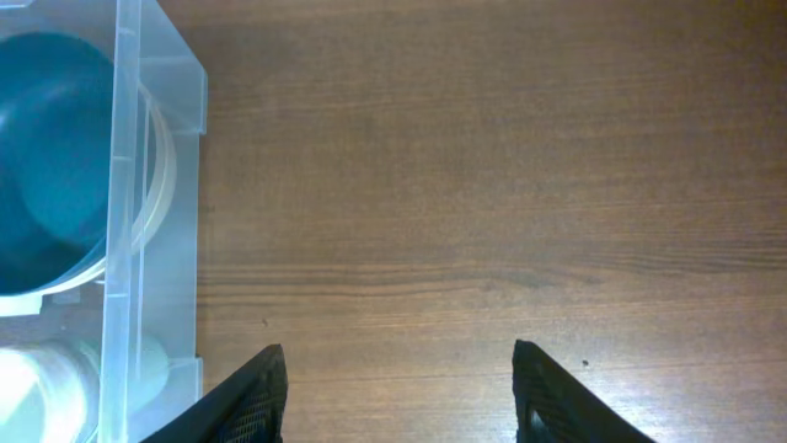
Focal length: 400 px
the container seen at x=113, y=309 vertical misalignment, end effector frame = down 0.067 meters
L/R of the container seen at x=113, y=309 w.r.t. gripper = left
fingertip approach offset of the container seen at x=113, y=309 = 0.109 meters
